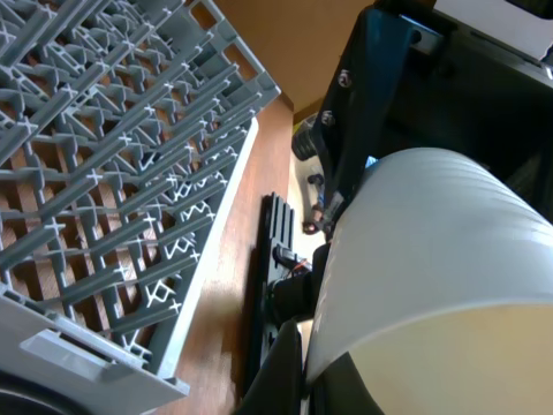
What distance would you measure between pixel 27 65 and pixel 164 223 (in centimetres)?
20.6

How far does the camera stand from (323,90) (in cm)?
88.1

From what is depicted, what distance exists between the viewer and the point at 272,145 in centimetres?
75.0

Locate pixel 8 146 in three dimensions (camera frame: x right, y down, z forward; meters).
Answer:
(-0.194, -0.044, 0.289)

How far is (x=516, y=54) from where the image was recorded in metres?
0.145

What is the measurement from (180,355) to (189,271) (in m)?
0.089

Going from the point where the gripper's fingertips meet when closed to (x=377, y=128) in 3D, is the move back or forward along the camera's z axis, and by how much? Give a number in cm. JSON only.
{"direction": "forward", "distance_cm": 2.7}

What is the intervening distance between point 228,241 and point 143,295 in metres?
0.170

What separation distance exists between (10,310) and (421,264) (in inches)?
9.43

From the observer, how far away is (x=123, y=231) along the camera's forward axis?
1.103 feet

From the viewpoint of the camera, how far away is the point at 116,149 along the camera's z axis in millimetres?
369

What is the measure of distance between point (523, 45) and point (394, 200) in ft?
0.348

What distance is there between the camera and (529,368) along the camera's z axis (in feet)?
0.333

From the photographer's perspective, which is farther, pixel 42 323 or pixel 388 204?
pixel 42 323

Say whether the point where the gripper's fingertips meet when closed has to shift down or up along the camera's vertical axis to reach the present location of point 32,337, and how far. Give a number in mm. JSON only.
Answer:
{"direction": "down", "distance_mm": 48}

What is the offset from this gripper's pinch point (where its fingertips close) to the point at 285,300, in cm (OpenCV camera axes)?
(0.5, 9.0, 40.7)

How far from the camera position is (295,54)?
82.9cm

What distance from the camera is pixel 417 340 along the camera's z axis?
0.113 metres

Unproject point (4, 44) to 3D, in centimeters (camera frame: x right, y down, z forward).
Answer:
(-19.9, -12.0, 29.2)

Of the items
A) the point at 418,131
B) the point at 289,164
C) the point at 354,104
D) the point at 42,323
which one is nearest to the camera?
the point at 354,104

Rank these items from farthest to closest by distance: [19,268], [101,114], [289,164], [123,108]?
[289,164] > [123,108] > [101,114] > [19,268]

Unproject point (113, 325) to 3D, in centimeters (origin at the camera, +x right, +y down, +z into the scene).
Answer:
(-14.5, 10.6, 34.7)

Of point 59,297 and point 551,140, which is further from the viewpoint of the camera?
point 59,297

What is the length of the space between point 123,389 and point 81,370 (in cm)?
3.2

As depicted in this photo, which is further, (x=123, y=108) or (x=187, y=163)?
(x=187, y=163)

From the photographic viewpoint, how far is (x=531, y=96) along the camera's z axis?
141 mm

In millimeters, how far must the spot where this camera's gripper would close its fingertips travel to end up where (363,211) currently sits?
38
